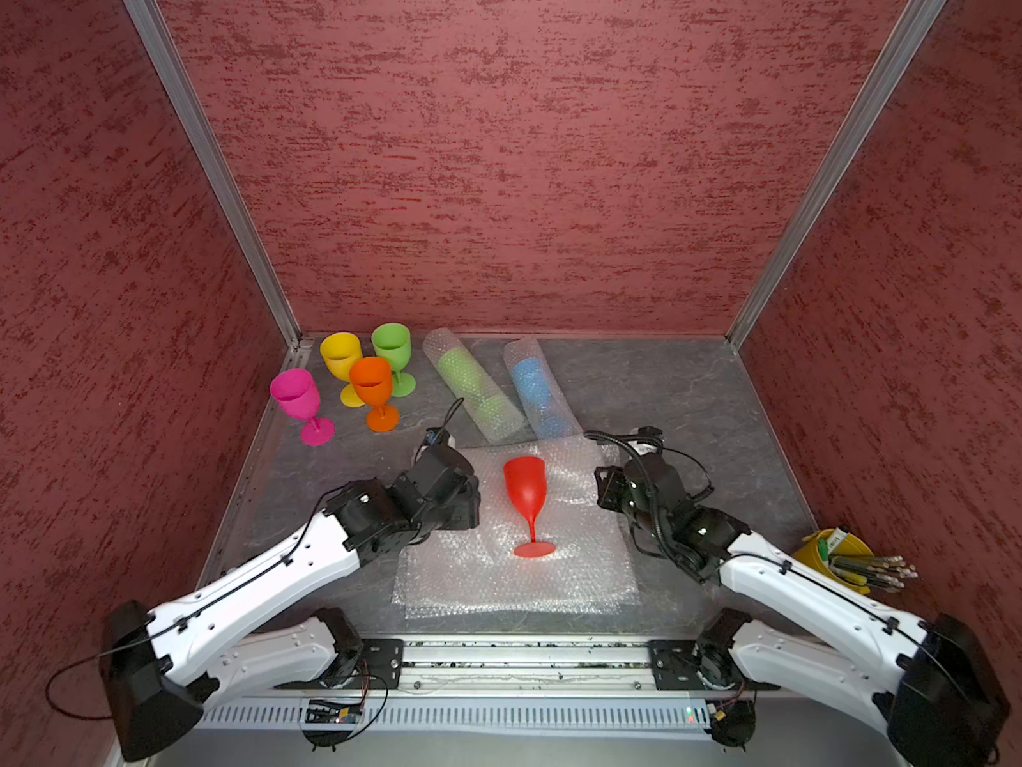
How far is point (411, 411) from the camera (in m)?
1.087
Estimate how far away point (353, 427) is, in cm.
105.6
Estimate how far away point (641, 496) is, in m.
0.631
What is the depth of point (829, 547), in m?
0.780
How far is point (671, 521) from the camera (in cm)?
61.3
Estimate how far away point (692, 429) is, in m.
1.062
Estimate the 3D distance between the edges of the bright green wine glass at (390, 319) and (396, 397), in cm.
20.2
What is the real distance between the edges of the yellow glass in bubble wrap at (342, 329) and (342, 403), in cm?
19.6
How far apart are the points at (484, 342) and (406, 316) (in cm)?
21.5
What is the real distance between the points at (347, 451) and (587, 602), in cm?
57.4
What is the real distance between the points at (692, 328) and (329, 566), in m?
1.102
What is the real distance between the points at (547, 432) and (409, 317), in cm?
49.6
